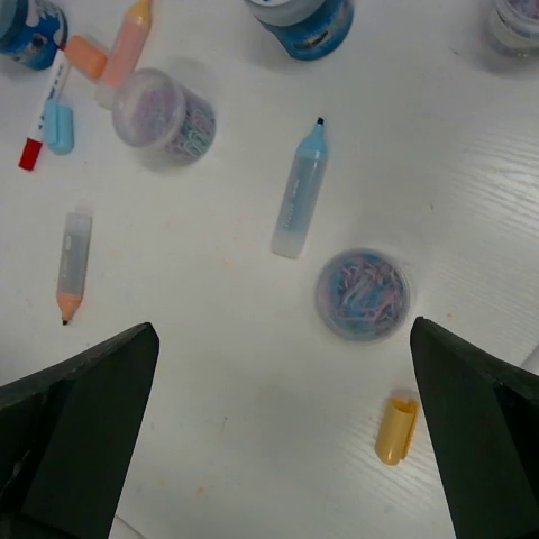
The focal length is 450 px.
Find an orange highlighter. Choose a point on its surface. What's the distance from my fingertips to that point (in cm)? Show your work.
Where the fingertips would meet: pixel (283, 330), depth: about 14.9 cm
Orange highlighter: pixel (135, 28), depth: about 37.0 cm
Ahead = object depth - fingertip depth = 37.0 - 14.9 = 22.1 cm
Right of the fingertips: about -13.2 cm
Down from the fingertips: about -22.5 cm
Straight-line distance = sqrt(ahead^2 + right^2 + down^2) = sqrt(22.1^2 + (-13.2)^2 + (-22.5)^2) = 34.2 cm
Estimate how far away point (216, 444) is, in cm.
35.7
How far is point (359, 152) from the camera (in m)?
0.32
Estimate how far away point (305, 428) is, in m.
0.33
